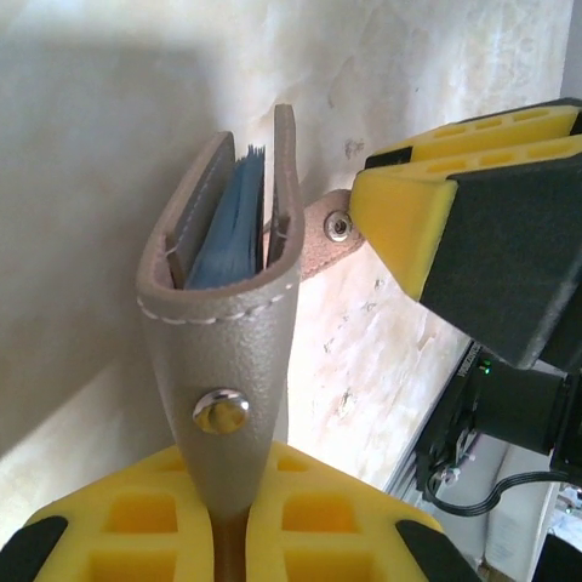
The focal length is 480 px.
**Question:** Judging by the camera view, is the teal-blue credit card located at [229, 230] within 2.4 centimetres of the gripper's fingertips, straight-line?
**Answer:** No

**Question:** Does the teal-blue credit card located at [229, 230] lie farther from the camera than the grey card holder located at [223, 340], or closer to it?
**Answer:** Farther

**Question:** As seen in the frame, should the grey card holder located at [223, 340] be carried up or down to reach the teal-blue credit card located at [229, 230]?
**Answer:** Up

